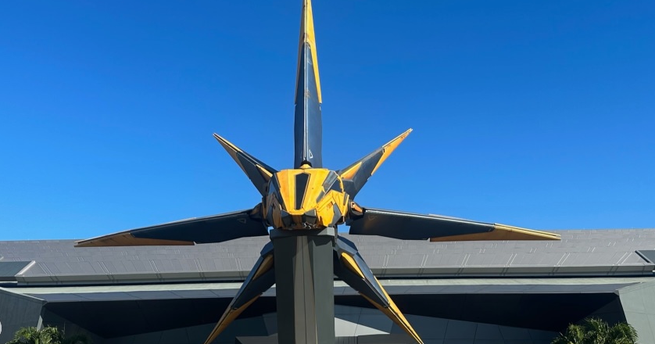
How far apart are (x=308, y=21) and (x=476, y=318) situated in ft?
83.4

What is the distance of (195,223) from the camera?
1679 cm

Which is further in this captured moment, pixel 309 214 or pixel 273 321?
pixel 273 321

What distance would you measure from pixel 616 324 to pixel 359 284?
67.4 feet

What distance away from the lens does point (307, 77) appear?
1804cm

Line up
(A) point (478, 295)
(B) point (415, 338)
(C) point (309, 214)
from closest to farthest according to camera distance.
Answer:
(C) point (309, 214) < (B) point (415, 338) < (A) point (478, 295)

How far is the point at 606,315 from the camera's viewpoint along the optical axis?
33.5 meters

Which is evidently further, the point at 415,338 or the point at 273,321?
the point at 273,321

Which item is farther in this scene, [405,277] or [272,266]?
[405,277]

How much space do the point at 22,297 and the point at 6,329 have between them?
2.35 m

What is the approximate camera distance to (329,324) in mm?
14788

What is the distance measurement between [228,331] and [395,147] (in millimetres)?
24179

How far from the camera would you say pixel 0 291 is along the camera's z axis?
34.9 metres

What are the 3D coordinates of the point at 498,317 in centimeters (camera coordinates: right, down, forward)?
(1133, 968, 3637)

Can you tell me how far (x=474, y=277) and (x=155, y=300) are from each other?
69.6ft

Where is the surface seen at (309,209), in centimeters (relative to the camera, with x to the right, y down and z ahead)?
(-46, 96, 1415)

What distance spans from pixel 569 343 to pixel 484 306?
20.5 feet

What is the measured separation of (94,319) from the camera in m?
35.5

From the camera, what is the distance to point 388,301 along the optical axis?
52.2ft

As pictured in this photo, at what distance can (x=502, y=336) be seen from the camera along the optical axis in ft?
121

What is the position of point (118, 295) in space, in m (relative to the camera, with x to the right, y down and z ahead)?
(-13.30, 7.88, 34.63)

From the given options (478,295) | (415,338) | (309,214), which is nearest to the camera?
(309,214)

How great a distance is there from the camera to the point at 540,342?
1454 inches
